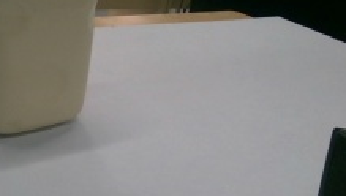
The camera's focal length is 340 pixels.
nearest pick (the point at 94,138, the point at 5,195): The point at 5,195
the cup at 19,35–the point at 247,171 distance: 7.3 inches
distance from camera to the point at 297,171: 11.1 inches
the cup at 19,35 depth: 7.5 inches
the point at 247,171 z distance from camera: 10.4 inches
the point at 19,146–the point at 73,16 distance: 3.7 inches
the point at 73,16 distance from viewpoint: 8.2 inches
